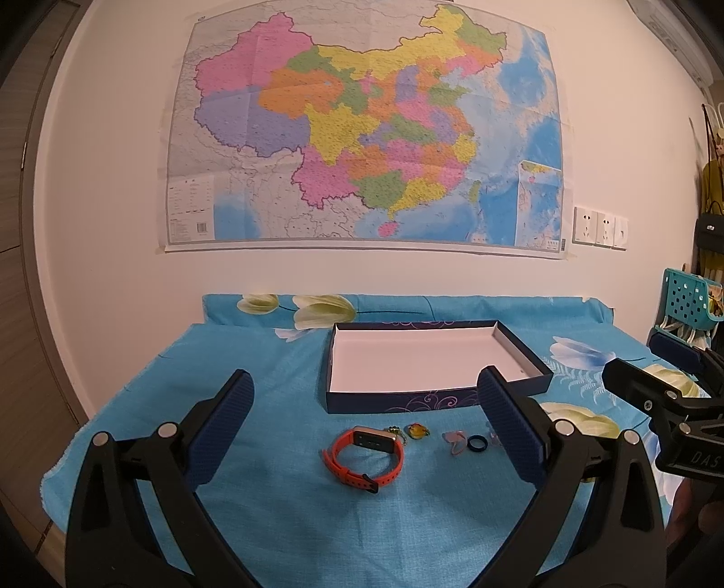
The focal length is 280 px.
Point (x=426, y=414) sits 29.3 cm from the camera.
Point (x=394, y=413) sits 29.5 cm from the camera.
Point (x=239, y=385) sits 9.2 cm from the camera.
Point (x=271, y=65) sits 40.8 cm from the camera.
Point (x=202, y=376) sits 32.7 cm from the camera.
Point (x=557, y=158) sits 46.8 cm from the camera.
